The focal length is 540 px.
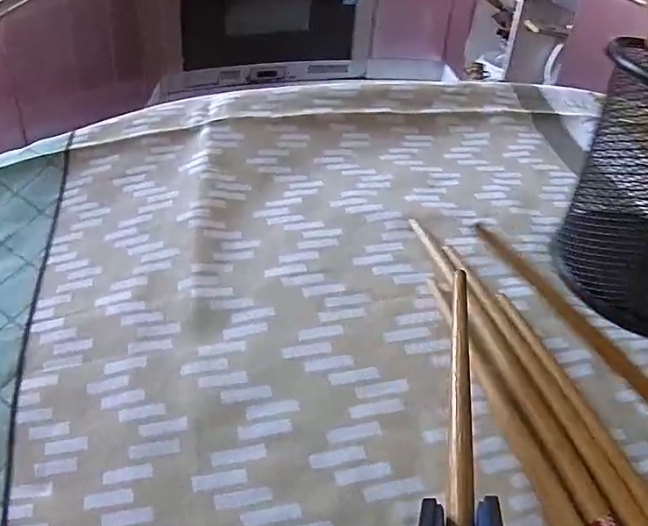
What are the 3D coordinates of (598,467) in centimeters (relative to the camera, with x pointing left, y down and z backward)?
(-7.8, 5.8, -13.3)

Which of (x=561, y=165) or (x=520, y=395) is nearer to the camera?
(x=520, y=395)

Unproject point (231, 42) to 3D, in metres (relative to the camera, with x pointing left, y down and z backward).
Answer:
(0.443, -0.974, -2.227)

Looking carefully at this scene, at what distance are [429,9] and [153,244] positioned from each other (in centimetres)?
232.2

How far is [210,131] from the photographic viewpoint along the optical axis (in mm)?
279

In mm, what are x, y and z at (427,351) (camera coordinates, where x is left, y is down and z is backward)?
(-34, 29, -176)

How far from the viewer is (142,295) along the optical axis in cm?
19.9

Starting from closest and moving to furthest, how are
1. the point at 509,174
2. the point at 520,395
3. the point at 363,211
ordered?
the point at 520,395, the point at 363,211, the point at 509,174

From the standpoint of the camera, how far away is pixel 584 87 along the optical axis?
1.19m

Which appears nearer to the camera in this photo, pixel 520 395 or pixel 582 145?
pixel 520 395

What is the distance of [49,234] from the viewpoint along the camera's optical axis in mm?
233

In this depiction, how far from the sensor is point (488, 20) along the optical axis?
1.85m

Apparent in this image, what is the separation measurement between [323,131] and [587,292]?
0.539 ft

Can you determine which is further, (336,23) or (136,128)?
(336,23)

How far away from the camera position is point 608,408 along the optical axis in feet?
0.51

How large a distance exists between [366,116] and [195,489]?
0.22 metres

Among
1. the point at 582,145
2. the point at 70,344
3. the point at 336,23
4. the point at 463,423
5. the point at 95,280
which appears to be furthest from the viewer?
the point at 336,23

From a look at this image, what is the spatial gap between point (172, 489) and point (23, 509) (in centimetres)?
5.1

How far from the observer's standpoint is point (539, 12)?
1489mm

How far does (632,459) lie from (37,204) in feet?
0.93

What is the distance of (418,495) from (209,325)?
93 mm

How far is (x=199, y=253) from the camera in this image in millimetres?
214

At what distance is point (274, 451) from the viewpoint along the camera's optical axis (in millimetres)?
148
